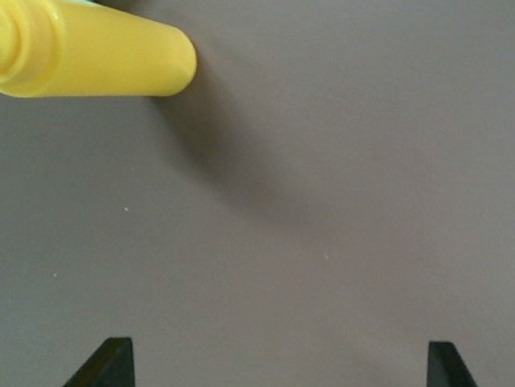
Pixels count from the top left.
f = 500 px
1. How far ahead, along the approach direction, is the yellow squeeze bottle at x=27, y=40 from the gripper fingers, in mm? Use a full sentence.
For the fingertips to be even with the yellow squeeze bottle at x=27, y=40, the arm must advance 44 millimetres.
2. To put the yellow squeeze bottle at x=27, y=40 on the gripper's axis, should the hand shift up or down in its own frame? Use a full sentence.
In the gripper's frame, pointing straight at the yellow squeeze bottle at x=27, y=40 requires the gripper to move up.
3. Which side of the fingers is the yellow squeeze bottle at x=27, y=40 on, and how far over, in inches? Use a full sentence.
With respect to the gripper tips, the lateral displacement of the yellow squeeze bottle at x=27, y=40 is 4.0 inches left.
